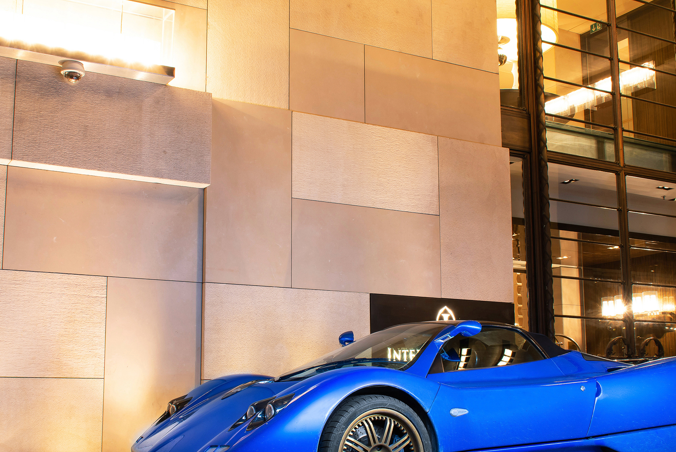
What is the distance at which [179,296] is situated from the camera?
667 cm

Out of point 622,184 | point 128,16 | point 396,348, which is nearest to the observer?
point 396,348

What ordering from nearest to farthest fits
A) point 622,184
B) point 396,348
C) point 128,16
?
point 396,348
point 128,16
point 622,184

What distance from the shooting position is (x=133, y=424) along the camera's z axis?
20.7 ft

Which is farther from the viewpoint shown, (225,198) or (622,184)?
(622,184)

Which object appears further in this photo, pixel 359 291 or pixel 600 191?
pixel 600 191

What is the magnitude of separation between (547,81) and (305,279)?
181 inches

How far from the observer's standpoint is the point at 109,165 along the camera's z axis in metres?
6.45

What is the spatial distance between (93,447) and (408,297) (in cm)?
327

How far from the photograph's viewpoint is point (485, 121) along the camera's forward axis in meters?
8.66

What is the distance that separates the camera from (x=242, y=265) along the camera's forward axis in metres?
6.92

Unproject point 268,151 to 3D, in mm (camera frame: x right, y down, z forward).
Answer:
(-653, -696, 7241)

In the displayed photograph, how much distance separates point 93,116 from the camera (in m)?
6.44

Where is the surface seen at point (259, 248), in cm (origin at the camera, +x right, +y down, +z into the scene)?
(-72, 21, 702)

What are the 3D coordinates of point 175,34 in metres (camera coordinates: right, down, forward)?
(-1.48, -1.74, 7.05)

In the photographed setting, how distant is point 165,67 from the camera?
262 inches

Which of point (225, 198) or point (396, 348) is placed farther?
point (225, 198)

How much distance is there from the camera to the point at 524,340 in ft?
15.5

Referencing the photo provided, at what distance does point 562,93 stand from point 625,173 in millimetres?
1322

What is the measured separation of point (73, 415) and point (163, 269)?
140cm

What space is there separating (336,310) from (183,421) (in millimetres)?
3017

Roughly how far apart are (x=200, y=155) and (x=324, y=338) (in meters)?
2.02

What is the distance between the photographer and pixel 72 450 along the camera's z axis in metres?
6.03
